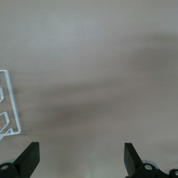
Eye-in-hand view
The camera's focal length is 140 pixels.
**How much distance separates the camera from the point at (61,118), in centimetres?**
53.1 centimetres, roughly.

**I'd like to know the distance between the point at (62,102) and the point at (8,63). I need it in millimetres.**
I get 217 millimetres.

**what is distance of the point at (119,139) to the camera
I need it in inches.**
I'd say 22.9 inches.

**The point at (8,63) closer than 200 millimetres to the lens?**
Nope

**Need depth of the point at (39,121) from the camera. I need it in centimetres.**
Approximately 52.3 centimetres.

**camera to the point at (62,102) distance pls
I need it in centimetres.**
Its depth is about 51.8 centimetres.

